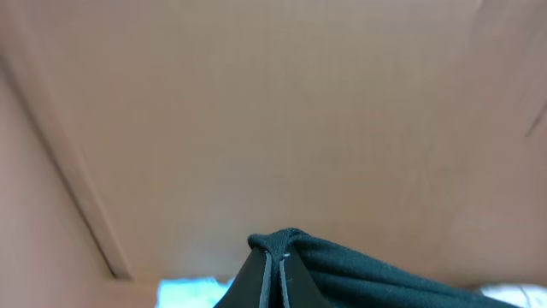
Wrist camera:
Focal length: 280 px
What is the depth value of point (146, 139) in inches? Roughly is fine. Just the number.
20
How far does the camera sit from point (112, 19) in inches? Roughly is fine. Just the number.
16
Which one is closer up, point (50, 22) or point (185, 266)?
point (50, 22)
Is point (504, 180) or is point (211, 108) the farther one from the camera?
point (504, 180)
